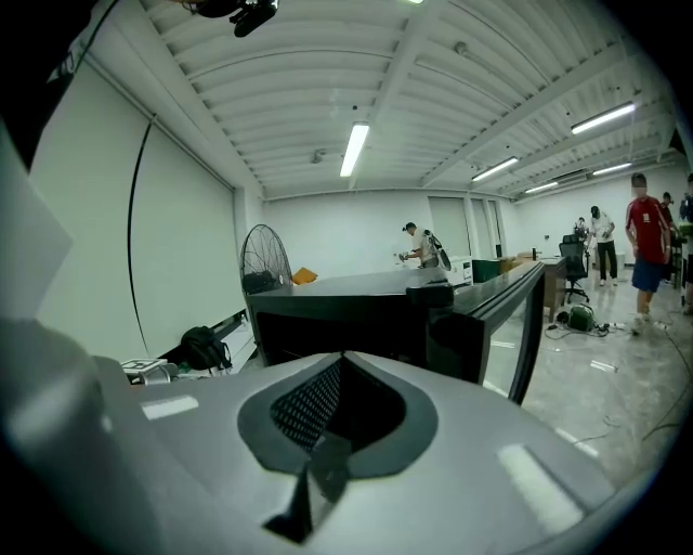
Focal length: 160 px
Comparing the spot at pixel (448,171) with the spot at pixel (429,345), the nearer to the camera is the spot at pixel (429,345).
From the spot at pixel (373,293) to the spot at pixel (343,190) it is 4.05 m.
From the viewpoint of this photo, the spot at pixel (343,190) is 3.71 m away.
Looking through the camera, the spot at pixel (344,215) is about 3.81 m away.
